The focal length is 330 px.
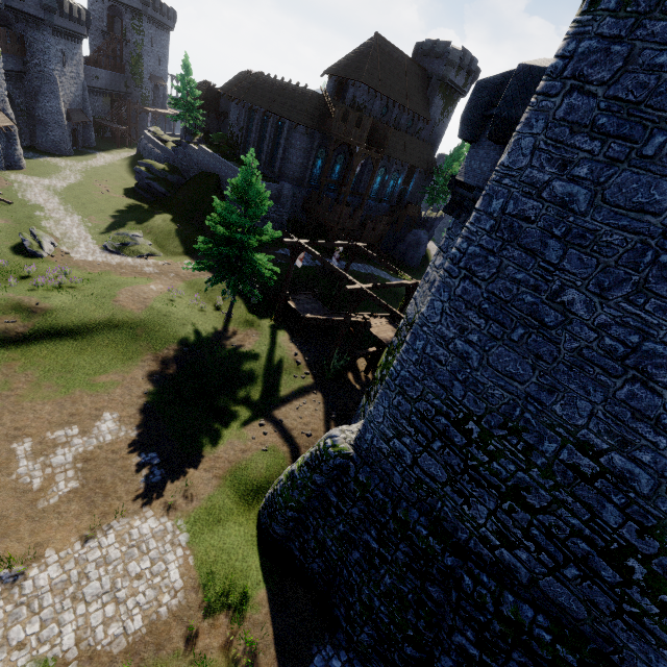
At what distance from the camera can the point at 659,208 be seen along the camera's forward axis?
522 cm

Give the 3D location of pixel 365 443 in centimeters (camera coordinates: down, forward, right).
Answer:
(349, 1059, 101)

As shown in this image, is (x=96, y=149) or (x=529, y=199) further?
(x=96, y=149)

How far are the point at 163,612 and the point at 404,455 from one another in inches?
346

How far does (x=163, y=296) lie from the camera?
23641 millimetres

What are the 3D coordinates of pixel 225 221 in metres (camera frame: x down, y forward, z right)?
(-6.62, 19.72, -6.38)

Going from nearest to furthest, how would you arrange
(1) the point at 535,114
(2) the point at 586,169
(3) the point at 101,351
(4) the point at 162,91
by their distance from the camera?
(2) the point at 586,169, (1) the point at 535,114, (3) the point at 101,351, (4) the point at 162,91

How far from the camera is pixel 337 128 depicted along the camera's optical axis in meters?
33.0

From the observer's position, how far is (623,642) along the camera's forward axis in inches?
253

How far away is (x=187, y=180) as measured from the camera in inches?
1689

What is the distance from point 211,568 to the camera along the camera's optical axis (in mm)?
11438

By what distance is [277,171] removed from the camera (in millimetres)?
37062

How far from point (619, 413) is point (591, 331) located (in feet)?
4.96

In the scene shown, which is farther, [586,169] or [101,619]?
[101,619]

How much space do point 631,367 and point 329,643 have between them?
11527 millimetres

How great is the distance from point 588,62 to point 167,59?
90987 mm

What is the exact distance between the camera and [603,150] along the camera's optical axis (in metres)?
5.57

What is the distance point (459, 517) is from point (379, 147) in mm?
34367

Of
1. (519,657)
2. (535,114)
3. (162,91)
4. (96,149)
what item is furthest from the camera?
(162,91)

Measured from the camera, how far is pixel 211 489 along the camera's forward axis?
13875 millimetres

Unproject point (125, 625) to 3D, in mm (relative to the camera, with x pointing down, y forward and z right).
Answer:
(8451, 9641, -6010)

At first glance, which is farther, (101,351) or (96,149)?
(96,149)

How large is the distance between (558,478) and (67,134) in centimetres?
6427
